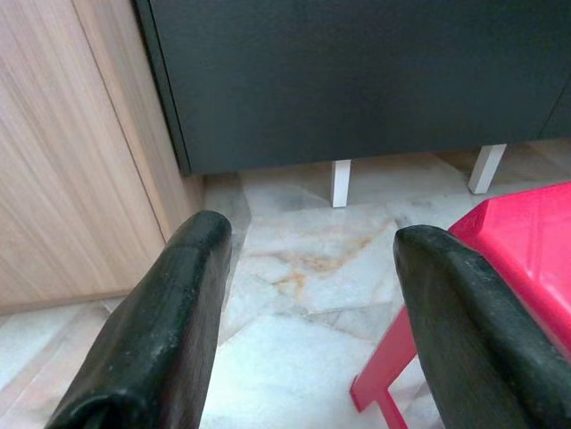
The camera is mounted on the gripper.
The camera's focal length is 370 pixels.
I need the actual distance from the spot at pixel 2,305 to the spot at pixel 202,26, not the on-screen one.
Around 0.602 m.
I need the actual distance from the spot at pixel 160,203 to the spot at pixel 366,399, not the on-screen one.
Around 0.437 m.
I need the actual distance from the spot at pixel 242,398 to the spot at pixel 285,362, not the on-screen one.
Around 0.095 m.
